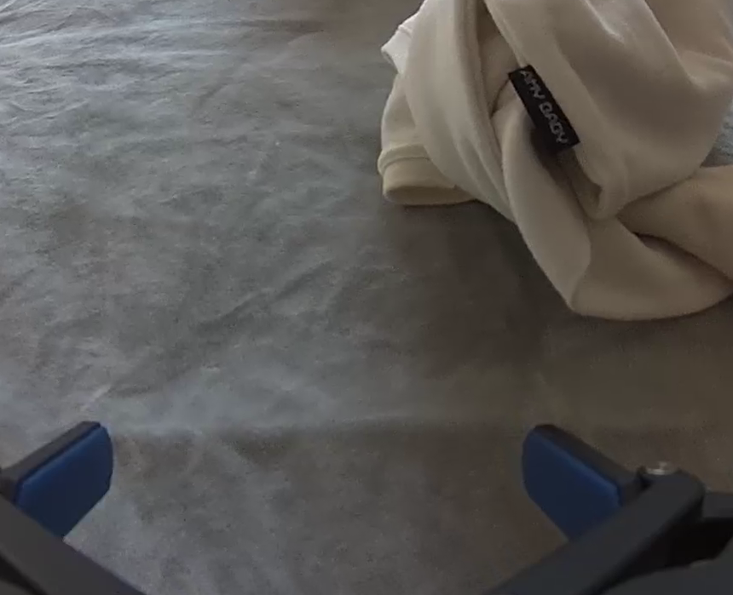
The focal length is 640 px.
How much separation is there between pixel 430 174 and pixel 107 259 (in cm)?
12.1

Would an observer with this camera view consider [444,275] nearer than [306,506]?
No

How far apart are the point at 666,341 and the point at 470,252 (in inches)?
2.94

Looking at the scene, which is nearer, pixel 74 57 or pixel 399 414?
pixel 399 414

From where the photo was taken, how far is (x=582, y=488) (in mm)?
111

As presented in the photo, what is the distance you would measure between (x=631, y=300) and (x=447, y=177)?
0.240ft

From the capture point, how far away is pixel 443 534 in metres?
0.156

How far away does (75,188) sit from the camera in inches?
9.55

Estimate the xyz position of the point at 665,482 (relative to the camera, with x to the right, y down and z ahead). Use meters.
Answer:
(0.047, 0.029, 0.089)

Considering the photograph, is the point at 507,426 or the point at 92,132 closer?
the point at 507,426

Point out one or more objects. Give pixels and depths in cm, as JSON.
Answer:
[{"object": "grey bed", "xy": [152, 189], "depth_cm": 24.0}, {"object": "cream garment", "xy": [605, 104], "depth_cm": 16.2}]

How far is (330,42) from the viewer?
315mm

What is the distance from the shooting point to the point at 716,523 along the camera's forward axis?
0.084 metres

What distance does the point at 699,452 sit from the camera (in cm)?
16.5

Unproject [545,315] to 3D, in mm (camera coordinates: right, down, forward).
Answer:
(59, 6, 203)

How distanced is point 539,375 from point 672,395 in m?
0.043

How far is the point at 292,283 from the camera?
213mm

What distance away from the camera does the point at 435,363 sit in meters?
0.192
